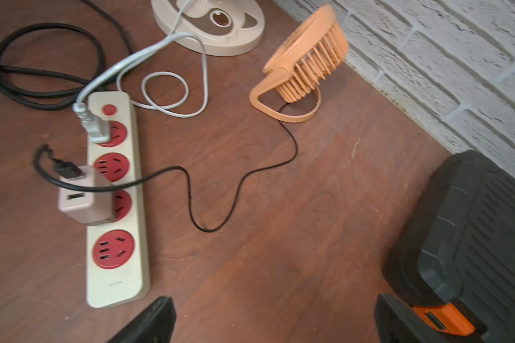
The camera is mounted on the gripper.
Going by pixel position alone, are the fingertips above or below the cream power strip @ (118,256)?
below
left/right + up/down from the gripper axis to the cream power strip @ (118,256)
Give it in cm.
left: 15.9 cm, then down: 6.6 cm
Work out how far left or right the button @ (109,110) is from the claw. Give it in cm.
left: 21.3 cm
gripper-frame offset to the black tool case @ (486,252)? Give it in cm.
right: 27.4 cm, then down: 10.9 cm, then forward: 15.4 cm
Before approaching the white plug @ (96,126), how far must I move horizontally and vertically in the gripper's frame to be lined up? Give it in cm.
left: 20.1 cm, then up: 3.8 cm
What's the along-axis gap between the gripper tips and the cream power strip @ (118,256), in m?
0.098 m
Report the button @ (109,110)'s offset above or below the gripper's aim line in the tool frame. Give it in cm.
up: 4.8 cm
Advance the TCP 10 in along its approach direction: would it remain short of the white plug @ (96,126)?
no
